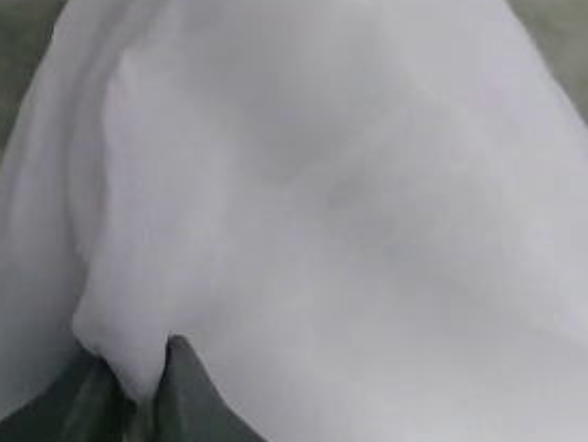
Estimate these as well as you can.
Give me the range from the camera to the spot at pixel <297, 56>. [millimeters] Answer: Depth: 152 millimeters.
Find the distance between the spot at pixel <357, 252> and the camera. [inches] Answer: I'd estimate 6.8 inches.
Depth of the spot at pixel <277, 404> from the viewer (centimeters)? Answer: Maybe 18.3 centimeters.
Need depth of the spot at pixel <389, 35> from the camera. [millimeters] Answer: Close to 157 millimeters.
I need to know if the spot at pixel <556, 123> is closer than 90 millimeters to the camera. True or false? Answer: false
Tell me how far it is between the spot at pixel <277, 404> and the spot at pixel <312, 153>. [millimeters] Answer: Straight line: 58 millimeters.
